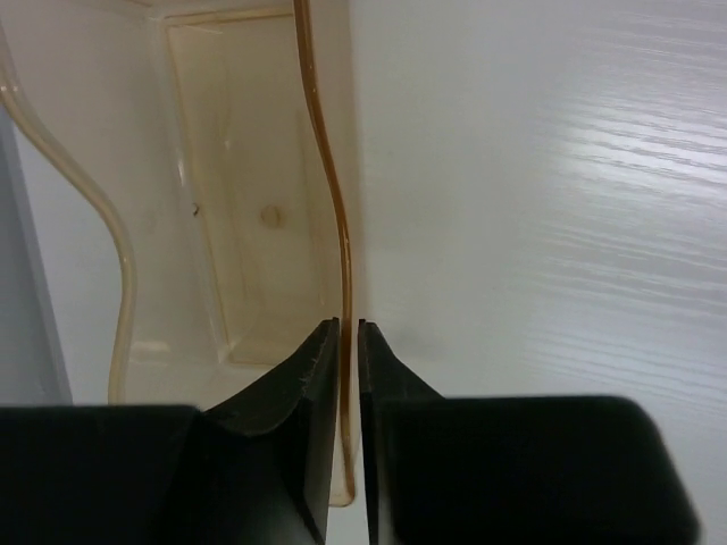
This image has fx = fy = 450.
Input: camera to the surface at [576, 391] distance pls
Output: 17.6 cm
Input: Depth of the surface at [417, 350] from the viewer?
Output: 18.6 cm
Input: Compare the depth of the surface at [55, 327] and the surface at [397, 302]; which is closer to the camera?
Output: The surface at [397, 302]
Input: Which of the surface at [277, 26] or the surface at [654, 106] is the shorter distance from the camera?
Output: The surface at [654, 106]
